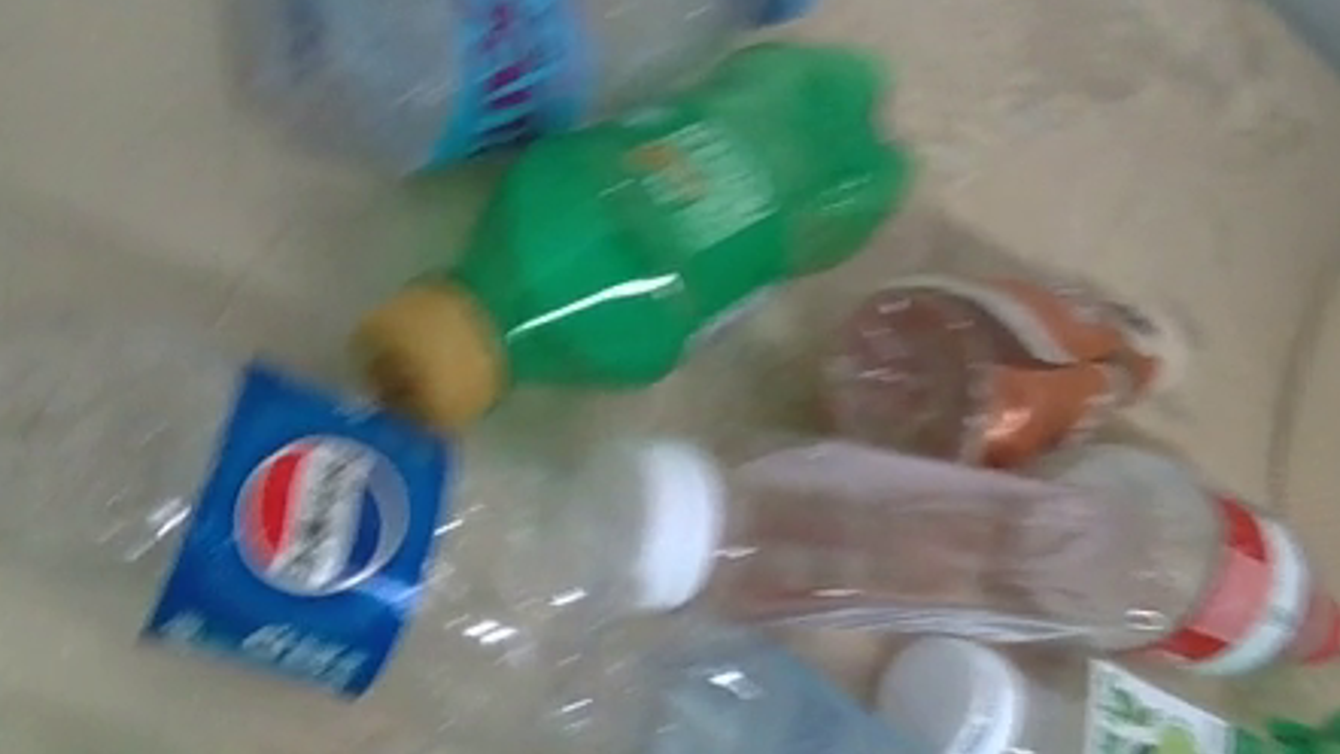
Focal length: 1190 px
1. If the frame were rotated by two half-turns, where would the Pepsi bottle at <259, 518> sit relative to the green bottle at <654, 241>, right or left?
Left
2. Splitting the image with a vertical line between the green bottle at <654, 241> and the Pepsi bottle at <259, 518>, is the green bottle at <654, 241> in the right or left part?
Right
